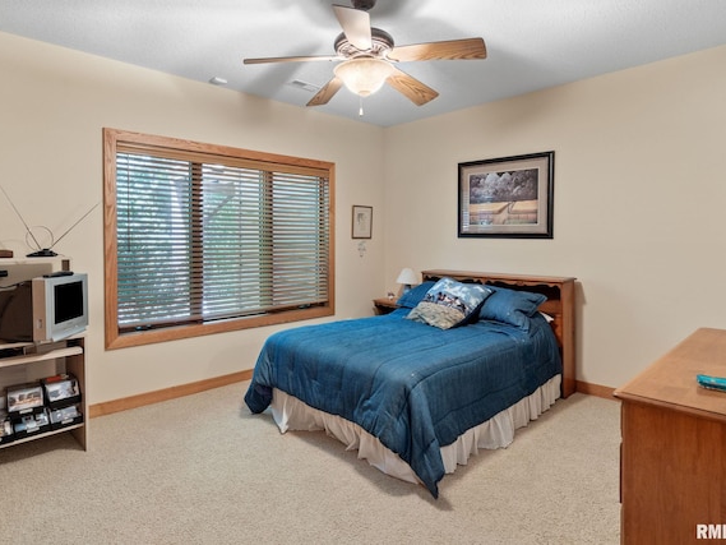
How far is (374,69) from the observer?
2421mm

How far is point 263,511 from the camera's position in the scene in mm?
2072

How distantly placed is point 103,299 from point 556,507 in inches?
124

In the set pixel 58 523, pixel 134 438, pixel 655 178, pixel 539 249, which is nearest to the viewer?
pixel 58 523

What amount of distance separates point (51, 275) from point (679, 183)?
13.8 ft

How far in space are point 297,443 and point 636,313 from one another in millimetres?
2705

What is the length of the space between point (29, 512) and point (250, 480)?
1.02m

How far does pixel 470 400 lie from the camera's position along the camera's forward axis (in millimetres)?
2508

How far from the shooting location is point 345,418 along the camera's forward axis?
2.50m

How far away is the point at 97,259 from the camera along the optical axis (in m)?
3.13

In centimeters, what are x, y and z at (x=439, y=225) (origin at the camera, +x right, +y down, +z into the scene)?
(80, -49, 464)

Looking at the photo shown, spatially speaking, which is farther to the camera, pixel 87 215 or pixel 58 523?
pixel 87 215

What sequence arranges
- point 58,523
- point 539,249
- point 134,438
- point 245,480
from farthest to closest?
point 539,249, point 134,438, point 245,480, point 58,523

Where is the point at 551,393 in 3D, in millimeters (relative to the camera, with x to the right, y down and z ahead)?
(1432, 921, 3388)

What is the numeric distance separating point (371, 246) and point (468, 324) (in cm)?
193

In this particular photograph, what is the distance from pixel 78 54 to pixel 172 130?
757 millimetres

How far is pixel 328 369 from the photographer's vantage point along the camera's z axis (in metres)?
2.62

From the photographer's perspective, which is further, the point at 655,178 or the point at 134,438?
the point at 655,178

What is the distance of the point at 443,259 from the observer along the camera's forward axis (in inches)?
182

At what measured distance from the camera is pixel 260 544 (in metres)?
1.84

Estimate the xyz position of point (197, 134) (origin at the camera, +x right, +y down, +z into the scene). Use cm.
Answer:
(-137, -114, 358)

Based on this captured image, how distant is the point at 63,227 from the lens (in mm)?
2974

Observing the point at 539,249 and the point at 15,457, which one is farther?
the point at 539,249
